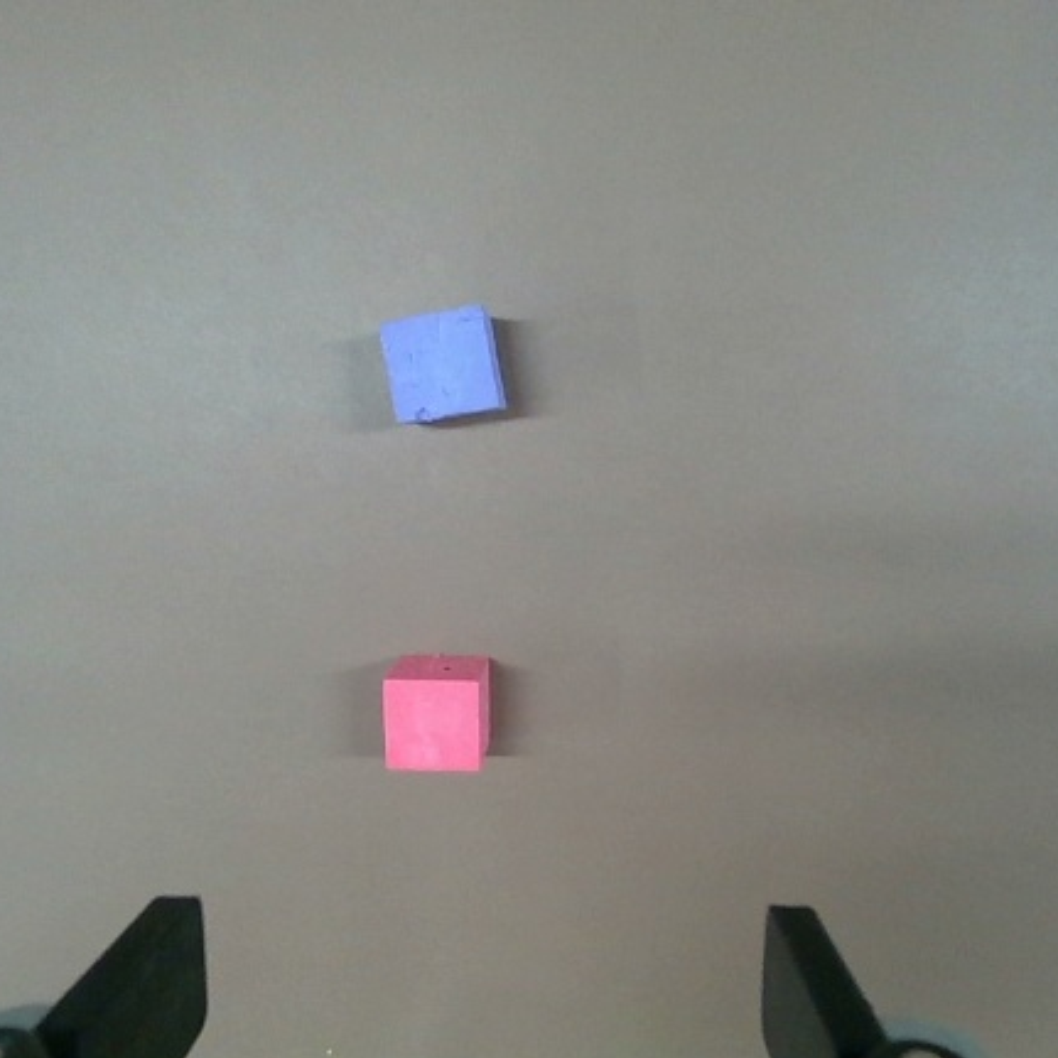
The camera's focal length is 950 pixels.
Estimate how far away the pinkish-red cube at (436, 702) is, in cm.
60.5
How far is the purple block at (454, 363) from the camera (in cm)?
55.4
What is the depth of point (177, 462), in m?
0.62
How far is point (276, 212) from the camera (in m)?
0.59
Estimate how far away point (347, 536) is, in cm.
62.6
